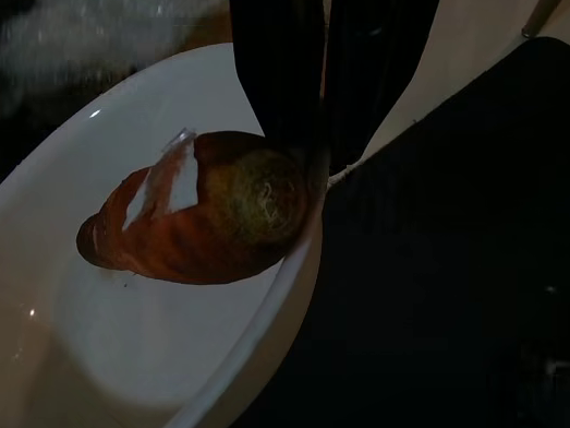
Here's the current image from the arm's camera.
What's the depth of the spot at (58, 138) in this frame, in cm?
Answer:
18.8 cm.
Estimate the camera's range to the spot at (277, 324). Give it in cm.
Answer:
8.8 cm.
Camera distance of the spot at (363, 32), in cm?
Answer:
7.0 cm.
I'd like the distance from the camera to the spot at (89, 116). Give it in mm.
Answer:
186 mm.
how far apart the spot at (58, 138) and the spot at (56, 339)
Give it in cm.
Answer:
8.5 cm.
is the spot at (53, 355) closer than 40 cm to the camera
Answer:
Yes.
